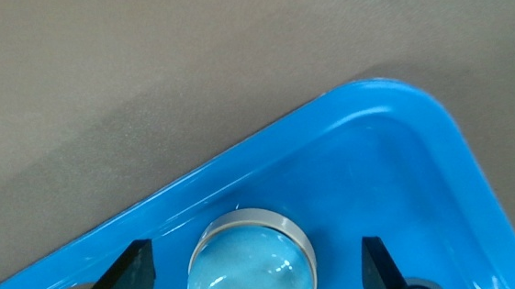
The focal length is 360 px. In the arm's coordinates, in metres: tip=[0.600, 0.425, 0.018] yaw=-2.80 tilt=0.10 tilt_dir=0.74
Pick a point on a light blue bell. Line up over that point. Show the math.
Light blue bell: pixel (251, 273)
Where the gripper would land: (256, 244)
Offset right in the picture ≈ -0.001 m
Offset up in the picture ≈ -0.005 m
Picture right, in the arm's axes = (cos(yaw), sin(yaw)) = (cos(-2.80), sin(-2.80)) = (-0.942, -0.335)
Picture up, in the arm's axes = (-sin(yaw), cos(yaw)) = (0.335, -0.942)
Move = offset right × picture right + offset up × picture up = -0.001 × (-0.942, -0.335) + (-0.005) × (0.335, -0.942) = (-0.001, 0.005) m
Goal = tip + move = (0.600, 0.425) + (-0.001, 0.005) = (0.599, 0.430) m
Distance to move = √((-0.001)² + 0.005²) = 0.005 m
Lined up to begin with (within 0.02 m)? 0.005 < 0.02, so yes
